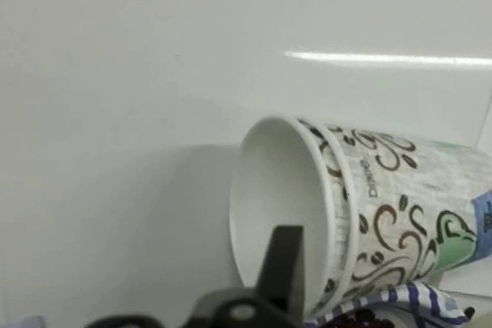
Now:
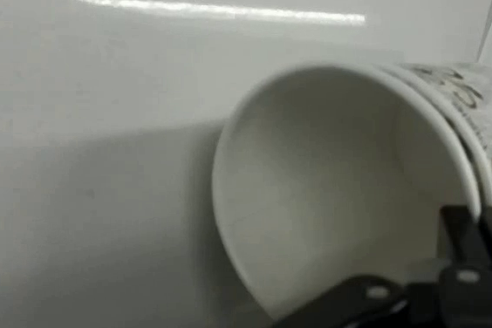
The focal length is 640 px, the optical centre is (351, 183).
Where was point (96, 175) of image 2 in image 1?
[114, 200]
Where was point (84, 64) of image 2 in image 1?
[103, 127]
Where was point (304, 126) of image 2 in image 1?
[277, 172]
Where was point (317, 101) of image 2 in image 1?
[282, 153]
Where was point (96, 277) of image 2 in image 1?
[115, 270]
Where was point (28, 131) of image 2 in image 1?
[66, 169]
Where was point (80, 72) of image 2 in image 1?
[101, 132]
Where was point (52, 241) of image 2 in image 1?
[83, 242]
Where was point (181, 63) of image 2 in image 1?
[177, 125]
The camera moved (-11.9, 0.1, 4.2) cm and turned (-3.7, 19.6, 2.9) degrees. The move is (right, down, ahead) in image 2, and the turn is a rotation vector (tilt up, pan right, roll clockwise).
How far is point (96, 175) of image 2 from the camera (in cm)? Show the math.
Match in image 1: (114, 200)
Lens distortion: small
Without the rotation = (114, 200) rotated by (3.7, -19.6, -2.9) degrees = (-184, 178)
Parallax in x = -184 − 96 = -280 px
Pixels from centre = -184 − 351 = -535 px
Depth = (focal length × move right − pixels from centre × move ahead) / parallax = (640 × (-11.9) − (-535) × 4.2) / (-280) = (-7616 − (-2247)) / (-280) = -5369 / (-280) = 19.2 cm
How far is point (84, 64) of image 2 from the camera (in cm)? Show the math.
Match in image 1: (103, 127)
Lens distortion: small
Without the rotation = (103, 127) rotated by (3.7, -19.6, -2.9) degrees = (-210, 89)
Parallax in x = -210 − 84 = -294 px
Pixels from centre = -210 − 351 = -561 px
Depth = (focal length × move right − pixels from centre × move ahead) / parallax = (640 × (-11.9) − (-561) × 4.2) / (-294) = (-7616 − (-2356.2)) / (-294) = -5259.8 / (-294) = 17.9 cm
